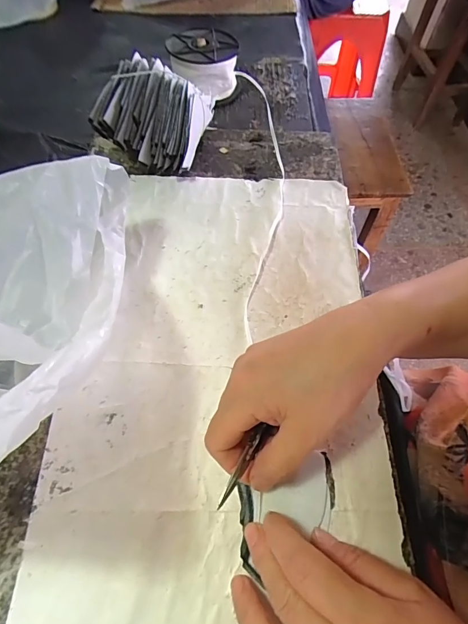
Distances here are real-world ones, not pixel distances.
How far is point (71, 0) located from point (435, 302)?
2.633 ft

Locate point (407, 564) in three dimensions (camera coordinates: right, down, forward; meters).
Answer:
(0.111, 0.162, 0.239)

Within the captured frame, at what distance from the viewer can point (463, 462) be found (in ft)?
1.058

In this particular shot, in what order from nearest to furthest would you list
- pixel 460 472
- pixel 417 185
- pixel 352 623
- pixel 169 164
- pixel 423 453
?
pixel 352 623 < pixel 460 472 < pixel 423 453 < pixel 169 164 < pixel 417 185

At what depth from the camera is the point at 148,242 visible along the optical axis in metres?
0.371

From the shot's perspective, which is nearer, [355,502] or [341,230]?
[355,502]

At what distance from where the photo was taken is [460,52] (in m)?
1.429

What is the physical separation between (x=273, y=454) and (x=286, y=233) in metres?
0.228

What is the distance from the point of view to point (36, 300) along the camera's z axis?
0.817 feet

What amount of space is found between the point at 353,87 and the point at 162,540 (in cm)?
188.6

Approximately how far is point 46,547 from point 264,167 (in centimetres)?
40.3

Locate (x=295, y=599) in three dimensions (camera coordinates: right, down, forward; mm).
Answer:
(32, 149, 193)

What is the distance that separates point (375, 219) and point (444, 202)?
83.5cm

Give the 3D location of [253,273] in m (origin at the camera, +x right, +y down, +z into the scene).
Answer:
(0.019, -0.037, 0.352)

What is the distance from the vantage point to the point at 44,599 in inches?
8.96

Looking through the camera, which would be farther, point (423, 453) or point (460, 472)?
point (423, 453)

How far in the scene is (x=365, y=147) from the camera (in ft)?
2.692

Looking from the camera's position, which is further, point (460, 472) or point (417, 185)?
point (417, 185)

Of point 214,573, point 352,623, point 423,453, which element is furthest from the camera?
point 423,453

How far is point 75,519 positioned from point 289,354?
18.1cm

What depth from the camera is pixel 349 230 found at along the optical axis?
1.250ft

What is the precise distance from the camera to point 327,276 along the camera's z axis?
1.157 ft

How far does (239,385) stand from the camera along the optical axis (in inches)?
8.83
